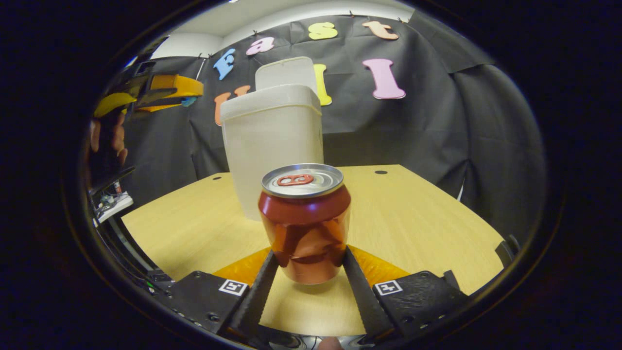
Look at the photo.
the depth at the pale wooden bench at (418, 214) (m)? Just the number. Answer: 0.270
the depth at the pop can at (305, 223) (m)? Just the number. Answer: 0.080
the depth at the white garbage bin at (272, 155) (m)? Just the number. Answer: 0.270
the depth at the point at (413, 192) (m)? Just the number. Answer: 0.378
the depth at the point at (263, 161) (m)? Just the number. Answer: 0.276
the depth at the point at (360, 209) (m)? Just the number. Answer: 0.337
